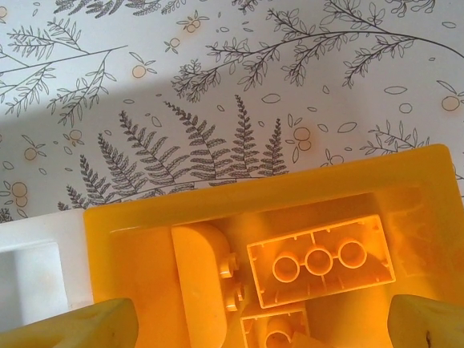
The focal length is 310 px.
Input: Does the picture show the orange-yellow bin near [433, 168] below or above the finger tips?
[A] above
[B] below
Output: A
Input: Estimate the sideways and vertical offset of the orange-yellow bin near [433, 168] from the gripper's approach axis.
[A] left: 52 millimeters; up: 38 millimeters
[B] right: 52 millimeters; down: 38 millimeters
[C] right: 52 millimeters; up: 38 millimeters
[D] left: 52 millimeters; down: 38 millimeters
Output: C
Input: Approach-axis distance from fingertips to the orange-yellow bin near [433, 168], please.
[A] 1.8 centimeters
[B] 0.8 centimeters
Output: A
